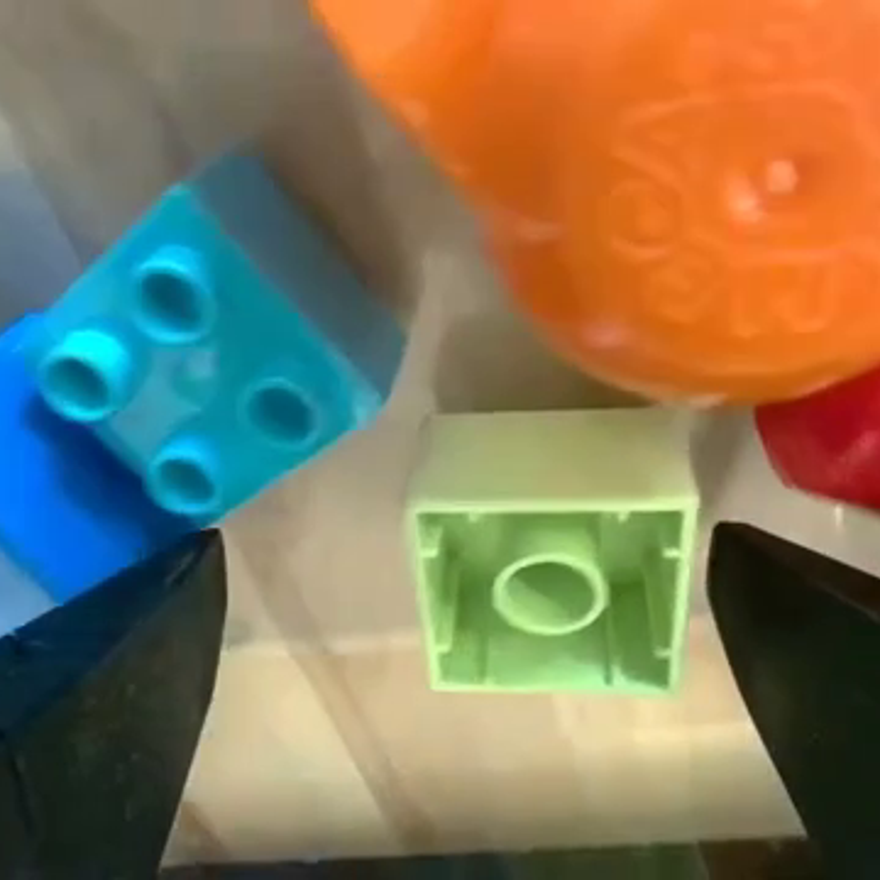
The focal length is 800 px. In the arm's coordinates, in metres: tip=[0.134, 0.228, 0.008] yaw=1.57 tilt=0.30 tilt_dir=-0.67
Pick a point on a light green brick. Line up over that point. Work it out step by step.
Light green brick: at (556, 583)
Where the gripper would land: (489, 572)
Gap right in the image ≈ 0.009 m
Gap up in the image ≈ 0.005 m
Image right, in the arm's axes = (cos(yaw), sin(yaw)) = (cos(1.57), sin(1.57)) = (0.001, 1.000)
Image up, in the arm's axes = (-sin(yaw), cos(yaw)) = (-1.000, 0.001)
Move = gap right × image right + gap up × image up = 0.009 × (0.001, 1.000) + 0.005 × (-1.000, 0.001) = (-0.005, 0.009) m
Goal = tip + move = (0.134, 0.228) + (-0.005, 0.009) = (0.129, 0.237) m
Distance to move = √((-0.005)² + 0.009²) = 0.010 m
Already lined up (within 0.02 m)? 0.010 < 0.02, so yes
